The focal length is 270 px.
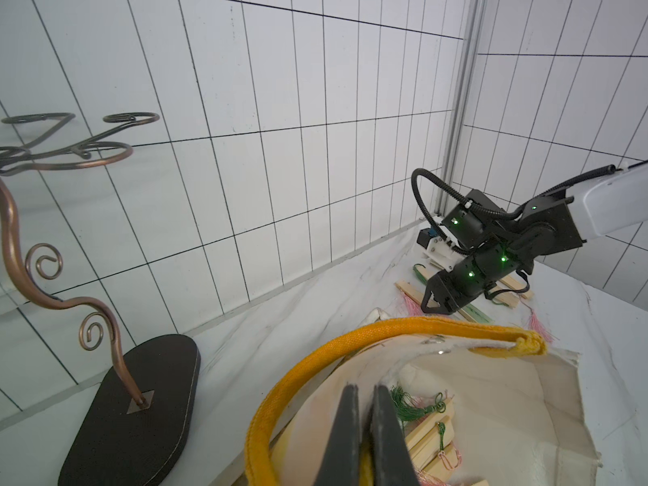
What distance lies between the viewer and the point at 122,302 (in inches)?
17.86

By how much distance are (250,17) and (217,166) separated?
0.203 metres

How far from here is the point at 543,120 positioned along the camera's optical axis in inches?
23.79

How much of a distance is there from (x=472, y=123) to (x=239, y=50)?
650 millimetres

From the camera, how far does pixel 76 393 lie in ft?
1.477

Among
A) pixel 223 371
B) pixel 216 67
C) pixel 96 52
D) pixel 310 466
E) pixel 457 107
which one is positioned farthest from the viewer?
pixel 457 107

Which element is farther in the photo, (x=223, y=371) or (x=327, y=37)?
(x=327, y=37)

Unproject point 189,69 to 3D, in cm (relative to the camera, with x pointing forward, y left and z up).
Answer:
(39.1, 17.3, 21.4)

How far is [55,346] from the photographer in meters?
0.429

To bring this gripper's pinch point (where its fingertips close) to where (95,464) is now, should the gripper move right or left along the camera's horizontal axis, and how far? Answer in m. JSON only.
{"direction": "left", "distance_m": 0.262}

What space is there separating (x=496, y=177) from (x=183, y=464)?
34.69 inches

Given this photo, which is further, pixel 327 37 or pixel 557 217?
pixel 327 37

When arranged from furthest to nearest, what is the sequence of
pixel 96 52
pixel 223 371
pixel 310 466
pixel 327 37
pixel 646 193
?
pixel 327 37, pixel 223 371, pixel 96 52, pixel 646 193, pixel 310 466

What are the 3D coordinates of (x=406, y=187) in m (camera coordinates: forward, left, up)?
(0.766, -0.244, 0.150)

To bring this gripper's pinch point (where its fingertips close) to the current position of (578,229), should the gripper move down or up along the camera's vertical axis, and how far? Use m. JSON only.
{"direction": "up", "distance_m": 0.067}

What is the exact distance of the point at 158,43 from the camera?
36.5 cm

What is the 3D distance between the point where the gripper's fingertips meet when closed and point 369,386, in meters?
0.005

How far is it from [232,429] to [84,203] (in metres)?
0.326

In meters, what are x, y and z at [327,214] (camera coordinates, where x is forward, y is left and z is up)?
(0.626, -0.014, 0.059)

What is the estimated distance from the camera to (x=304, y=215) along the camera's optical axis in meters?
0.589

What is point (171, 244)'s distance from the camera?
0.462 metres

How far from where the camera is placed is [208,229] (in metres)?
0.485

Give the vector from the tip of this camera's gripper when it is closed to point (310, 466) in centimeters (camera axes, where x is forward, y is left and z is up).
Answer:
(1.3, 1.9, -3.0)

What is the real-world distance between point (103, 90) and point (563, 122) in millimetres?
855

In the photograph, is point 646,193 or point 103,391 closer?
point 646,193

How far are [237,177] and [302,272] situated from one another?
0.254m

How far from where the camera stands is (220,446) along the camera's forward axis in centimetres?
35.7
